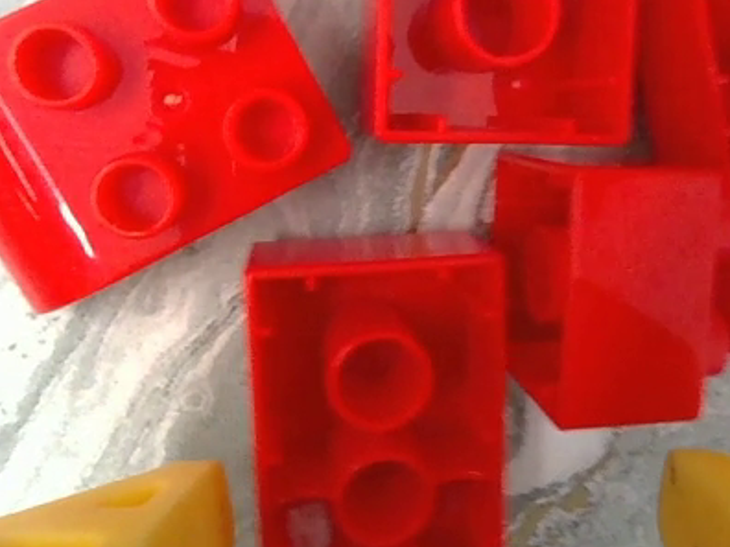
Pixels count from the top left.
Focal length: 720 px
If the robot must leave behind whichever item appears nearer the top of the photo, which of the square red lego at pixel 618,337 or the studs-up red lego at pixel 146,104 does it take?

The square red lego

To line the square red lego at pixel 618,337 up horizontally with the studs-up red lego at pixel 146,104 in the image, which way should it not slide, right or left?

Right

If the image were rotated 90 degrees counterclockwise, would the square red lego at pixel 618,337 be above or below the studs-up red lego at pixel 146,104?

Above

